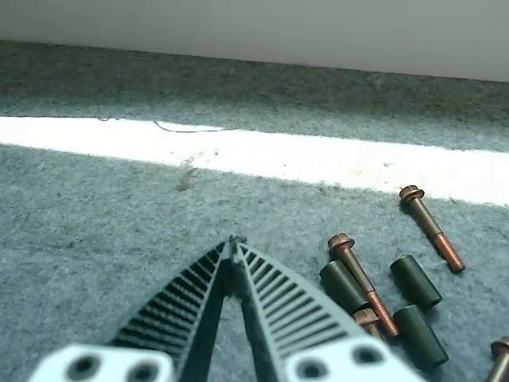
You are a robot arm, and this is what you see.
the sleeve at column 415, row 280 width estimate	2.0 centimetres.
direct distance the sleeve at column 415, row 280–the bolt at column 362, row 274	3.4 centimetres.
